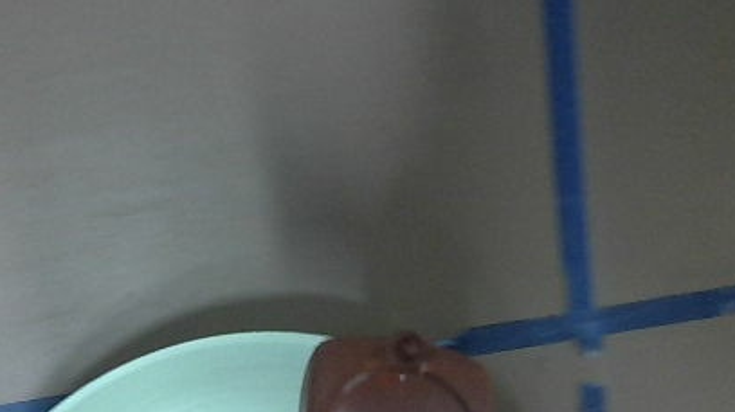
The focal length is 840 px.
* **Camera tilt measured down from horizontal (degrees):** 82
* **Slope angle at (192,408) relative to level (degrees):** 16
